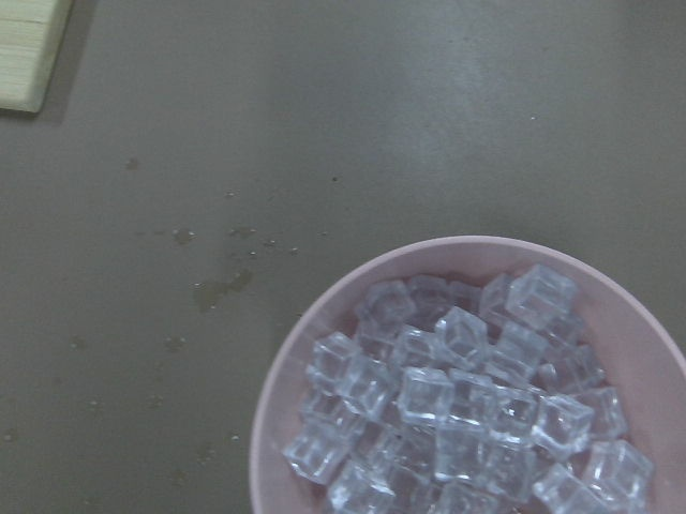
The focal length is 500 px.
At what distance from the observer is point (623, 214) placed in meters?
0.324

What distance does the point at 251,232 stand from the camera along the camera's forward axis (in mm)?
343

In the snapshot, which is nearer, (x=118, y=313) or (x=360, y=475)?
(x=360, y=475)

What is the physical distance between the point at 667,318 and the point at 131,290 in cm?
35.2

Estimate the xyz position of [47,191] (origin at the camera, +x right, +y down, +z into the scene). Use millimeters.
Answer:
(-216, -47, 361)

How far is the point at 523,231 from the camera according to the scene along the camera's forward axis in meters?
0.328

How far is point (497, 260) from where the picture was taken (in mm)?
245

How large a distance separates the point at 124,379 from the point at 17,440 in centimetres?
8.3

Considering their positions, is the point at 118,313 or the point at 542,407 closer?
the point at 542,407

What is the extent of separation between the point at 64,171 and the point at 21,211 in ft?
0.137

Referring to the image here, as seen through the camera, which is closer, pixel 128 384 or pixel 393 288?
pixel 393 288

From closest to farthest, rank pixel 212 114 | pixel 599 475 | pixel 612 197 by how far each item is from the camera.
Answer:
pixel 599 475
pixel 612 197
pixel 212 114

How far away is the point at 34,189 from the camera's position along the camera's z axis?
1.187 ft

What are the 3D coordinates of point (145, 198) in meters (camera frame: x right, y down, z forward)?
(-0.142, -0.041, 0.353)

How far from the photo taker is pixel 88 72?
0.375m

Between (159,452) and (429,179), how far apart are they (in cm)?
25.4

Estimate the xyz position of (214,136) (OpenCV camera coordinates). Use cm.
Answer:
(-9.3, -8.6, 35.7)

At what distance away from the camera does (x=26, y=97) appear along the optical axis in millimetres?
357

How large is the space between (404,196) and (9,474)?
0.323 meters

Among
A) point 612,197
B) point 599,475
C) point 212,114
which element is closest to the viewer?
point 599,475

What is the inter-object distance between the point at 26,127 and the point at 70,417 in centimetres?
21.5

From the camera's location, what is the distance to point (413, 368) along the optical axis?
0.260 metres

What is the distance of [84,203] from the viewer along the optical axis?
356mm
